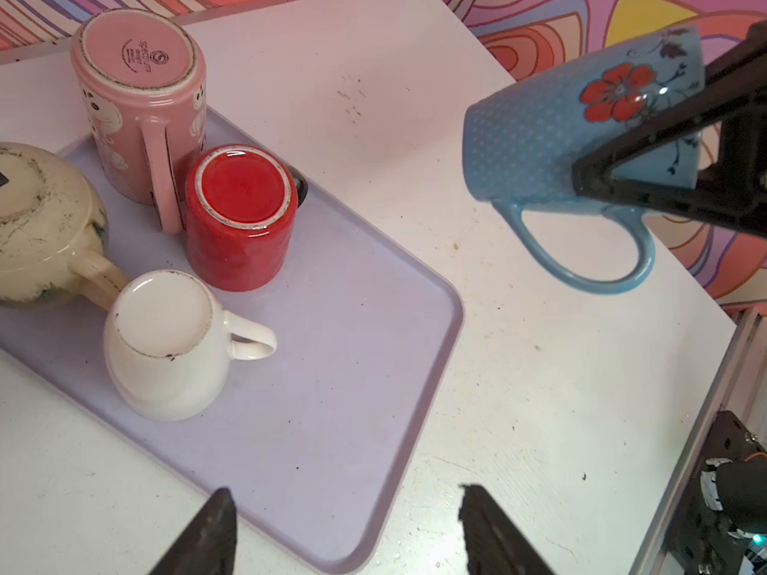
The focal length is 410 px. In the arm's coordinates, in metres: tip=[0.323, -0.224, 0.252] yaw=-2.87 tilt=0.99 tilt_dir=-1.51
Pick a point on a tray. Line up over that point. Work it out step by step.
Tray: at (332, 428)
Spot straight below the gripper: (246, 515)
Offset right in the picture ~ 0.062 m
Offset up in the picture ~ 0.059 m
Picture right, in the arm's axes = (cos(yaw), sin(yaw)) = (cos(-2.87), sin(-2.87)) = (-0.963, -0.268)
Picture up, in the arm's axes = (-sin(yaw), cos(yaw)) = (0.268, -0.963)
Move = offset right * picture right + offset up * picture up = 0.062 * (-0.963, -0.268) + 0.059 * (0.268, -0.963) = (-0.044, -0.073) m
New position = tip + move = (0.323, -0.224) + (-0.044, -0.073) = (0.279, -0.297) m
Length of the move = sqrt((-0.044)**2 + (-0.073)**2) = 0.085 m
Lined up before moving (within 0.02 m)? 0.085 >= 0.02, so no
